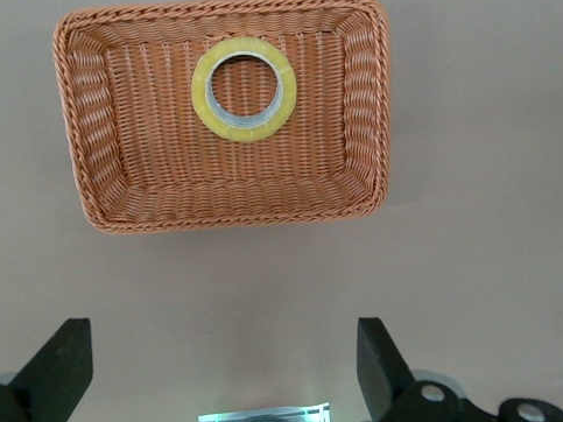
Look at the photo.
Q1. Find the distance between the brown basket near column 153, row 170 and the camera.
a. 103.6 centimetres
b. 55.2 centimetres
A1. b.

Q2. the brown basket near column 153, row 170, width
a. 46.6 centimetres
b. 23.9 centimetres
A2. b.

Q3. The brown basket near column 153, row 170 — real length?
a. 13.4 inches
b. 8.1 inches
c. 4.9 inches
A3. a.

